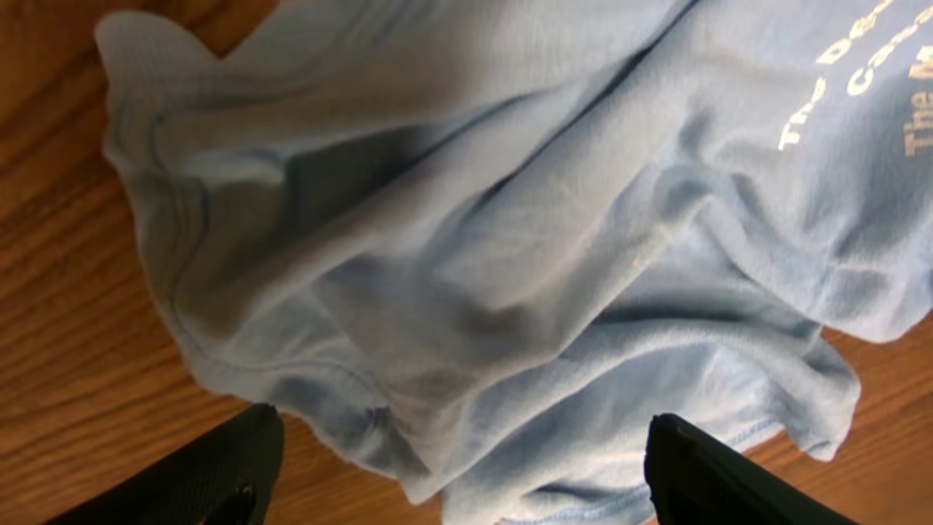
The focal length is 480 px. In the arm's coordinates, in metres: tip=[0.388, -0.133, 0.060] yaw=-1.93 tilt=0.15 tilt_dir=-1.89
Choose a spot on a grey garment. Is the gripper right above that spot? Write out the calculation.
Grey garment: at (519, 216)
Going straight down, the gripper lands at: (436, 283)
Offset right in the picture: about 0.026 m
Offset up in the picture: about 0.021 m
Picture right, in the arm's axes = (cos(yaw), sin(yaw)) = (cos(-1.93), sin(-1.93)) = (-0.352, -0.936)
Picture up, in the arm's axes = (-sin(yaw), cos(yaw)) = (0.936, -0.352)
Move = offset right * picture right + offset up * picture up = 0.026 * (-0.352, -0.936) + 0.021 * (0.936, -0.352) = (0.011, -0.032) m
Target = tip + move = (0.388, -0.133) + (0.011, -0.032) = (0.399, -0.165) m
Distance to move = sqrt(0.011^2 + (-0.032)^2) = 0.034 m
Lined up (within 0.02 m)? 0.034 >= 0.02, so no
